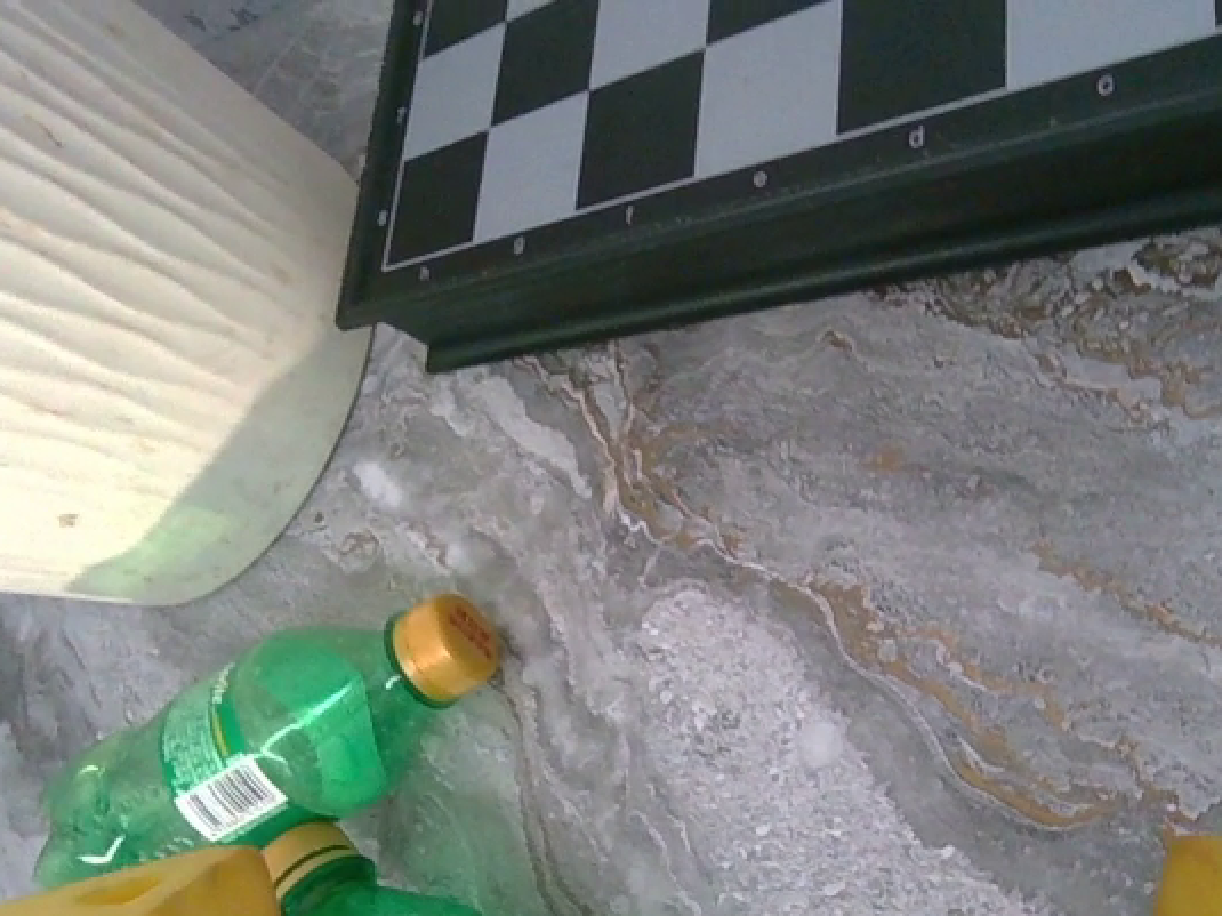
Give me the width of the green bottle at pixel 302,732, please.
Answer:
5.1 cm.
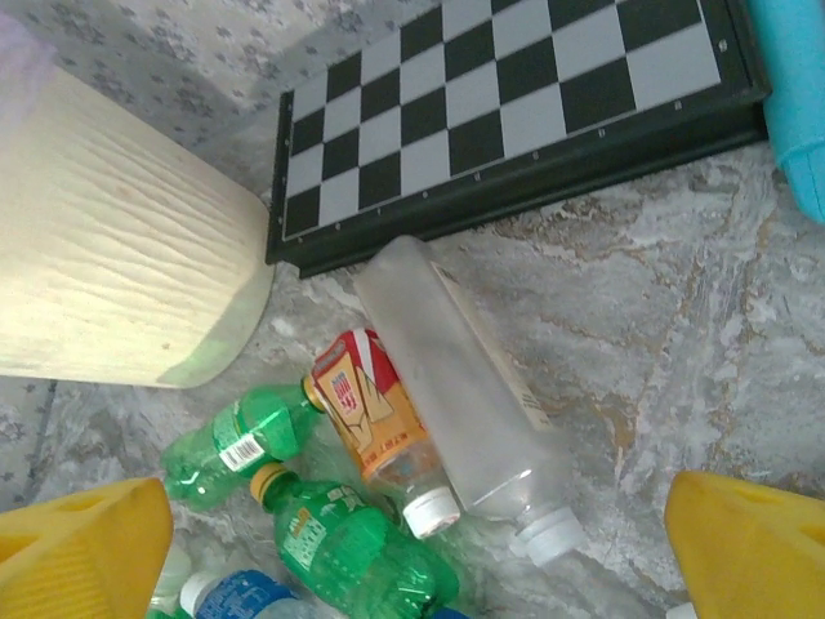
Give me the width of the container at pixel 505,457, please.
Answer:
5.8 cm.
